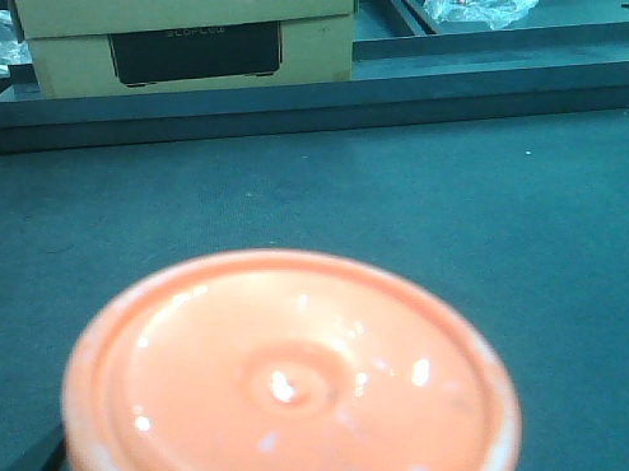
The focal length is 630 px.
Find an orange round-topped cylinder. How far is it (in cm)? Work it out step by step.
Pixel: (290, 425)
Edge pixels: (65, 430), (518, 430)
Size in the image = 518 − 65 = 453 px
Physical size ≈ 5.7 cm
Distance from the camera = focal length × physical size / size in the image = 630 × 5.7 / 453 = 7.9 cm
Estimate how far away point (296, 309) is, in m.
0.09
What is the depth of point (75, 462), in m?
0.08
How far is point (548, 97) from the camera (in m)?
0.94
